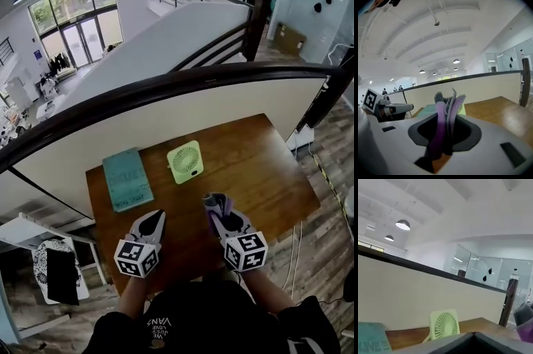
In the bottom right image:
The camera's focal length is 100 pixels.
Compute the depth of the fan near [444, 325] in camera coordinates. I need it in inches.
It's about 11.9in away.
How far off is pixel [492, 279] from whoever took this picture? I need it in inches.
I'd say 149.8in.
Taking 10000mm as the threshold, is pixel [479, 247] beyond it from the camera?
No
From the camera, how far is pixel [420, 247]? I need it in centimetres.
I'd estimate 511.0cm.
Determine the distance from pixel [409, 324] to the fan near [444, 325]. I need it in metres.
Best guess: 0.187m.
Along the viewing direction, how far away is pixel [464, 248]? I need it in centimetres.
421.7cm or so.
